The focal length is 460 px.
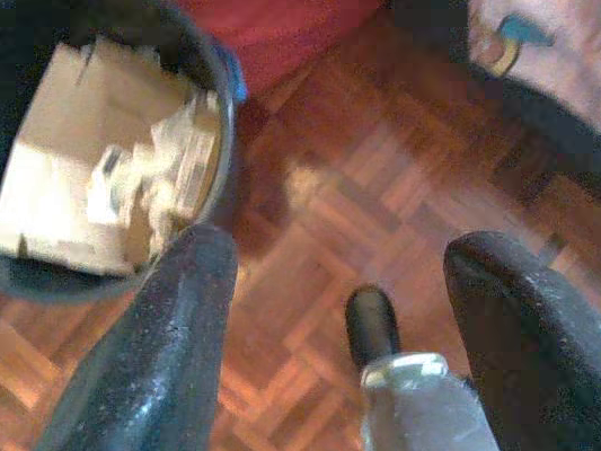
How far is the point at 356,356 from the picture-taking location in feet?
2.03

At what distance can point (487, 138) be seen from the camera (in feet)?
2.14

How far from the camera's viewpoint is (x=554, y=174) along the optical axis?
64.0 cm

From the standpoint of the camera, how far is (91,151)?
1.756 ft

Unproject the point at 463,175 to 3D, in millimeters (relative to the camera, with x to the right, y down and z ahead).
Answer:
(236, -73, 656)

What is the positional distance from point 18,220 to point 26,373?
0.35m

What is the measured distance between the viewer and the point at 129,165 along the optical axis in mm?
549

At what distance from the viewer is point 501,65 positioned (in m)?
0.42

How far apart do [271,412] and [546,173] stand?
52.8cm

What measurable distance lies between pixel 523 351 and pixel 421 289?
60.9 cm

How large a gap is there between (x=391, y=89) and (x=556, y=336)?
0.65 m

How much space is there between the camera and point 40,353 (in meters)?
0.72

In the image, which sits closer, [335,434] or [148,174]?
[148,174]

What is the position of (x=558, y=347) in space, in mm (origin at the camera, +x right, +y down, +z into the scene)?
(36, 17, 62)

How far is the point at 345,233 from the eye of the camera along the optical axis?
26.48 inches

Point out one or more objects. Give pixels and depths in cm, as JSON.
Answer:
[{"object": "bin", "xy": [89, 147], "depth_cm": 53.2}]

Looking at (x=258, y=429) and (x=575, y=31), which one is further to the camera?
(x=258, y=429)

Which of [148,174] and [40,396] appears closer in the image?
[148,174]
